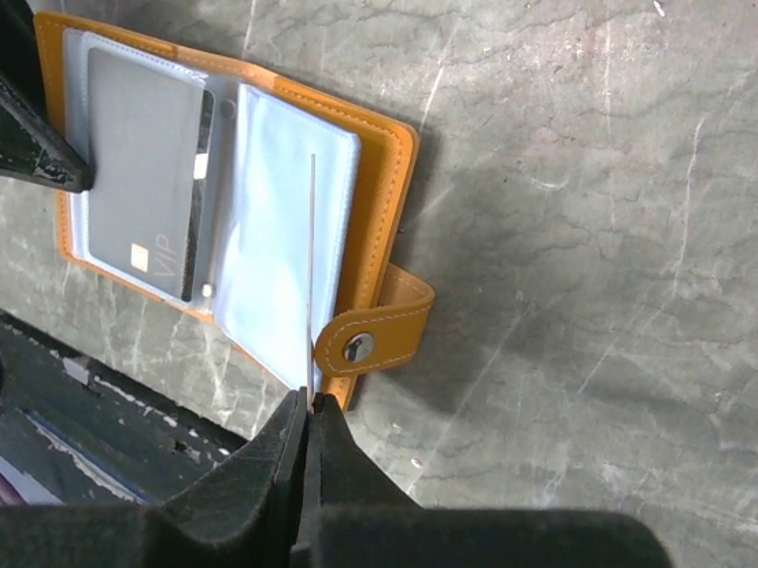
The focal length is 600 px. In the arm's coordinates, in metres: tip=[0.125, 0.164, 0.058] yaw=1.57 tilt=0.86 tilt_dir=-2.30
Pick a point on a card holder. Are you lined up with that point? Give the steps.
Card holder: pixel (369, 336)
Spot straight below the gripper: (380, 366)
Offset right in the picture ~ -0.001 m
Offset up in the picture ~ 0.010 m
Picture right, in the arm's axes = (cos(yaw), sin(yaw)) = (cos(1.57), sin(1.57)) = (0.001, 1.000)
Picture up, in the arm's axes = (-sin(yaw), cos(yaw)) = (-1.000, 0.001)
Move = offset right * picture right + offset up * picture up = -0.001 * (0.001, 1.000) + 0.010 * (-1.000, 0.001) = (-0.010, -0.001) m
Goal = tip + move = (0.125, 0.164) + (-0.010, -0.001) = (0.115, 0.163) m
Distance to move = sqrt((-0.010)**2 + (-0.001)**2) = 0.010 m
Lined up (within 0.02 m)? 0.010 < 0.02, so yes
